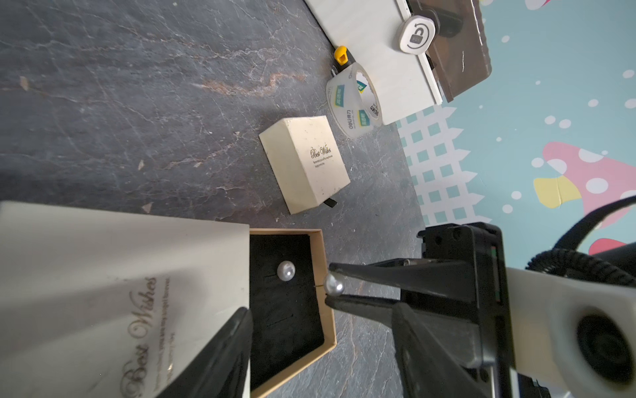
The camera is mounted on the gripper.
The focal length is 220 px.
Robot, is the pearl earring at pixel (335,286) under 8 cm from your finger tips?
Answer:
yes
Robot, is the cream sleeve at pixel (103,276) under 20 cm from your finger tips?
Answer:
yes
